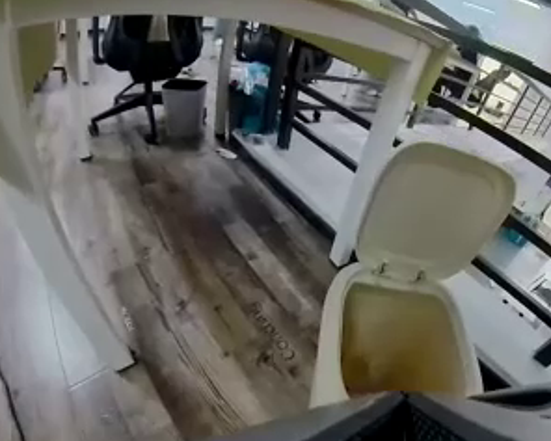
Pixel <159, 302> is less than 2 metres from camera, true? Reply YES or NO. YES
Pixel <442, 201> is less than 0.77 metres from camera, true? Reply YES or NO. YES
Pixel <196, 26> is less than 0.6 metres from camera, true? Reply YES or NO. NO
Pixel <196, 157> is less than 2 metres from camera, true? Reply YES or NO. YES
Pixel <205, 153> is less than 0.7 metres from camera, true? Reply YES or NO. NO
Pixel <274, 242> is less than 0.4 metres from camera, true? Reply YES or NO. NO
